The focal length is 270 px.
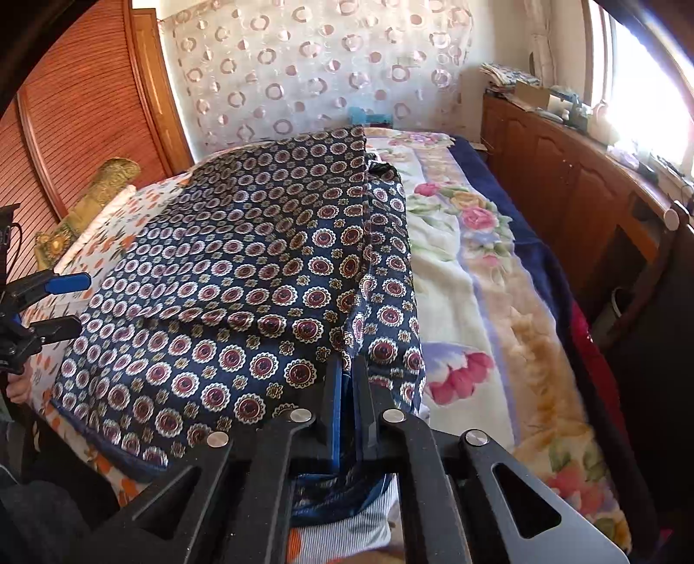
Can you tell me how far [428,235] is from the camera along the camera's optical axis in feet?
1.95

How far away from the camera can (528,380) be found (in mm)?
347

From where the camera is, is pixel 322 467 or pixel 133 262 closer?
pixel 322 467

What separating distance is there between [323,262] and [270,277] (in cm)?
3.8

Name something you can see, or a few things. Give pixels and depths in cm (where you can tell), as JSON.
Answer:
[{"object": "wooden headboard", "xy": [78, 109]}, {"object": "gold pillow", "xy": [96, 191]}, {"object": "wooden cabinet", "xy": [573, 174]}, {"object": "floral blanket", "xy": [477, 269], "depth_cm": 51.2}, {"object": "spotted curtain", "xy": [325, 65], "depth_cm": 138.2}]

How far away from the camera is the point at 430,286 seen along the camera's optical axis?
48.8 cm

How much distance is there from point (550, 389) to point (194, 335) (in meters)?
0.48

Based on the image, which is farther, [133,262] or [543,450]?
[543,450]

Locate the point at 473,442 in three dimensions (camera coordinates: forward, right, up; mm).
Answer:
(63, 37, -43)

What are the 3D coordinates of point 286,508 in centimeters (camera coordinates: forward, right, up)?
(4.5, -1.4, -4.9)

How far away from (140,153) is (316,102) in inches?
50.86

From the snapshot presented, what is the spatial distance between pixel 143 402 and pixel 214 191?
230mm

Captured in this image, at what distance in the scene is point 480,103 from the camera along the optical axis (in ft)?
4.69

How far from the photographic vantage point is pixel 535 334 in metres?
0.40

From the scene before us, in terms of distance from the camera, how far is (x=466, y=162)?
3.023 ft

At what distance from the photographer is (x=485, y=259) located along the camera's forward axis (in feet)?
1.75

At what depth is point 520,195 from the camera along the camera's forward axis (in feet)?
4.08

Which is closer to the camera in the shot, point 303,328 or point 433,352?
point 303,328
